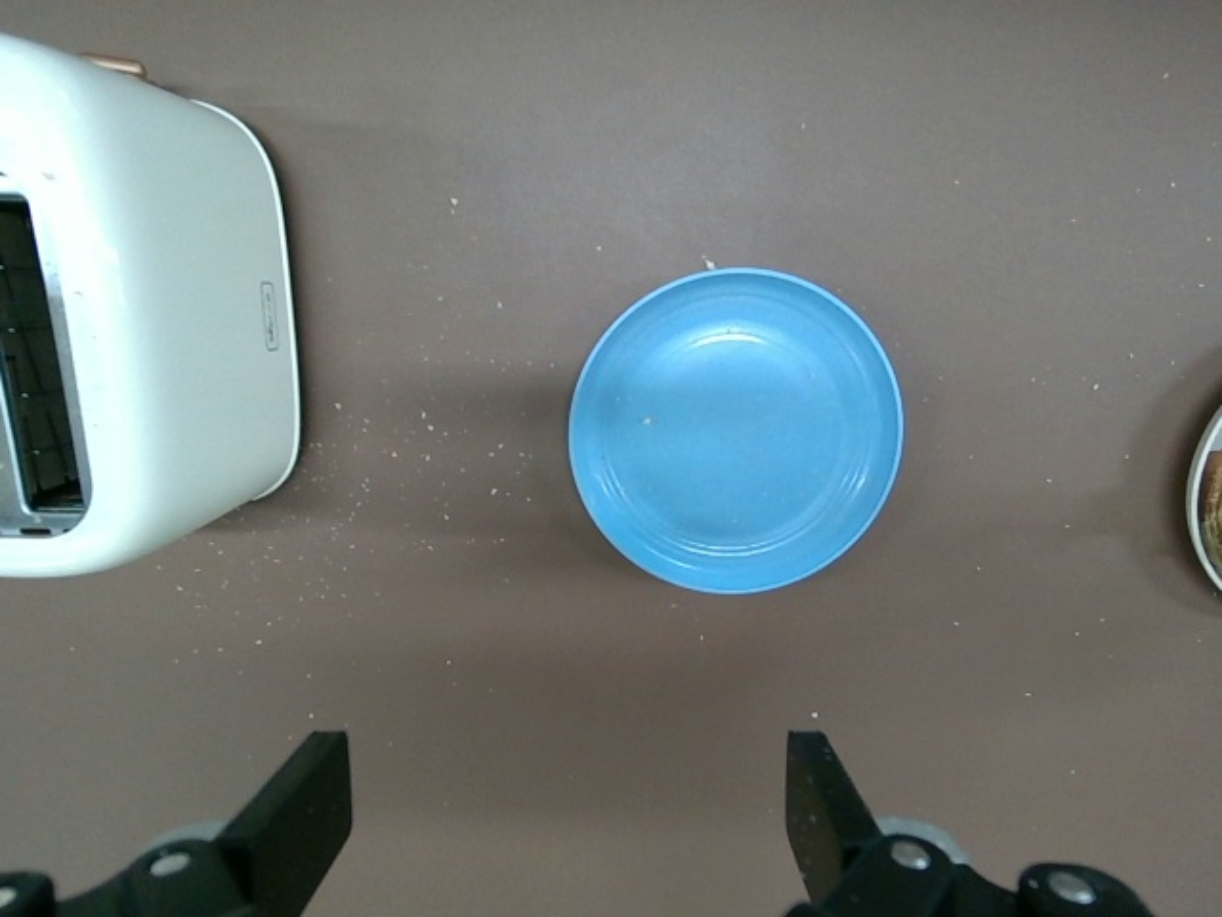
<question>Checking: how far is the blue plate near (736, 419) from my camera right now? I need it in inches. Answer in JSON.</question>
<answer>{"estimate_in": 18.0}</answer>
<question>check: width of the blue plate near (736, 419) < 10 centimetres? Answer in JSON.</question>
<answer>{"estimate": false}</answer>
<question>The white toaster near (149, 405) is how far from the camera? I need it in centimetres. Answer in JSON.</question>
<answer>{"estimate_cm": 31.1}</answer>
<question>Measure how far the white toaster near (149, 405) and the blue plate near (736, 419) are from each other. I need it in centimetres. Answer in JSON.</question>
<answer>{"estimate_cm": 30.8}</answer>
